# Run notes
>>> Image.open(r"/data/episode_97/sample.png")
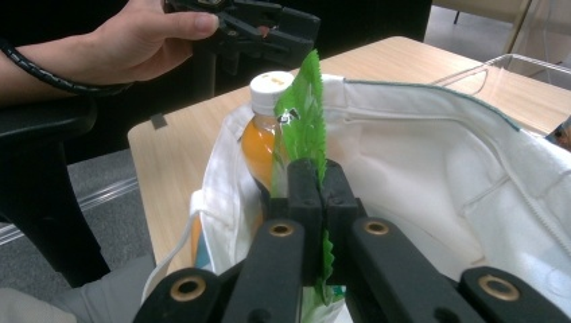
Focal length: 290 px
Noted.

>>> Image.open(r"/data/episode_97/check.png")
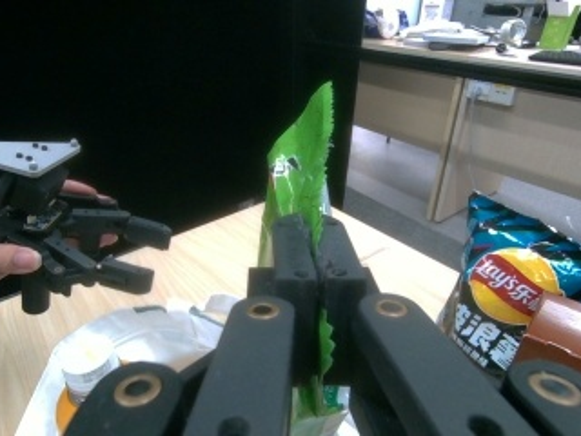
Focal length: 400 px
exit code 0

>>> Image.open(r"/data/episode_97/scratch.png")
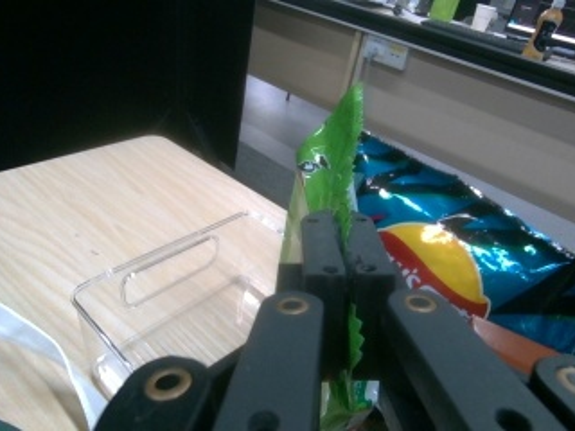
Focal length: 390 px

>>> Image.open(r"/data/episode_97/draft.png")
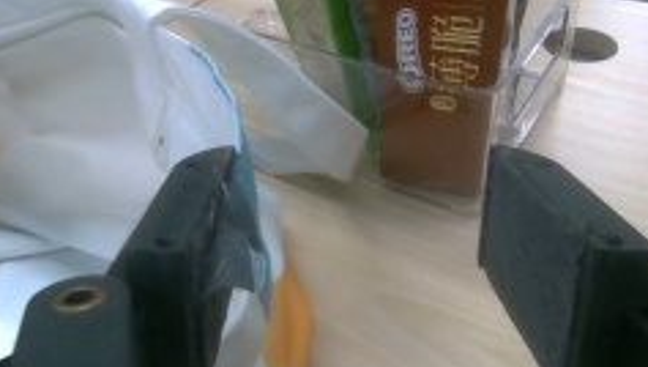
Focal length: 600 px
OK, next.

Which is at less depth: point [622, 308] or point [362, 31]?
point [622, 308]
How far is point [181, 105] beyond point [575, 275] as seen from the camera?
13.4 cm
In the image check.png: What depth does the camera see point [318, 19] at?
135.3 cm
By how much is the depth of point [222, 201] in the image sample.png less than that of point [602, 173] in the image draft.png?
10.8 cm
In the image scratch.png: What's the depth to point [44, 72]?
111.2 cm
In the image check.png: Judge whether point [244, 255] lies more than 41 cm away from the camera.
yes
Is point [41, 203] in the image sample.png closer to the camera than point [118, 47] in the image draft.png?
no
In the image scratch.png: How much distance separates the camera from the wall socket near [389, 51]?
135.9 cm
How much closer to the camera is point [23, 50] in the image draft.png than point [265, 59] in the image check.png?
117.6 cm
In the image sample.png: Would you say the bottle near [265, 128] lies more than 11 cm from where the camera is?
yes
